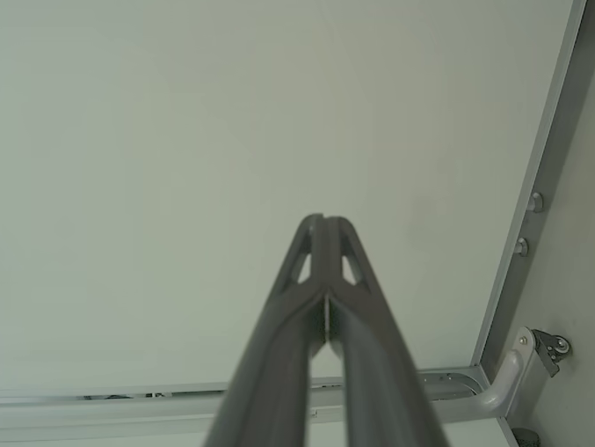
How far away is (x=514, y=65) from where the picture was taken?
0.61 meters

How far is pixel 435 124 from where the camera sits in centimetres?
65.2

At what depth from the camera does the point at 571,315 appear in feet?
2.36

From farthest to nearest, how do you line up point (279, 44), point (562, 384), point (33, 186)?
point (562, 384)
point (33, 186)
point (279, 44)

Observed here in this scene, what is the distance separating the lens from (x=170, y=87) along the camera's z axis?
60.6cm

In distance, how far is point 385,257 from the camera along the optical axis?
0.78 meters

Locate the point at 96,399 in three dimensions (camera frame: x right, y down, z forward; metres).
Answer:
(-0.421, 0.370, 0.937)

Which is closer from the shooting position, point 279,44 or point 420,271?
point 279,44

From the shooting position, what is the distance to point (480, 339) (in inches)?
35.69

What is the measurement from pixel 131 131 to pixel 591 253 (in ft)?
2.42

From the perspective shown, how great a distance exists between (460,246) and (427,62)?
34.6cm

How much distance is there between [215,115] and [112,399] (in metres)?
0.64

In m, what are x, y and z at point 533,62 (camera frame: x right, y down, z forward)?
(0.350, -0.237, 0.604)

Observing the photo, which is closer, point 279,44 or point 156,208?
point 279,44

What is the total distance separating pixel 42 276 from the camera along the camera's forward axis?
2.502 feet

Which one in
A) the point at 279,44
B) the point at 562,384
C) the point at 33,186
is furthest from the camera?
the point at 562,384

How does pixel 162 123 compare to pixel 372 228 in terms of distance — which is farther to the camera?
pixel 372 228

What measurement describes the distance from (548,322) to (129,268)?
762mm

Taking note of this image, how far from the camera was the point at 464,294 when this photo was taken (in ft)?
2.75

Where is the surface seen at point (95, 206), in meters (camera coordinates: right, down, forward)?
(-0.321, -0.028, 0.694)

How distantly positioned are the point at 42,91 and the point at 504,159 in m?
0.71

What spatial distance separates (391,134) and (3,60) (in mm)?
559

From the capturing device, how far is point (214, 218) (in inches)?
28.44
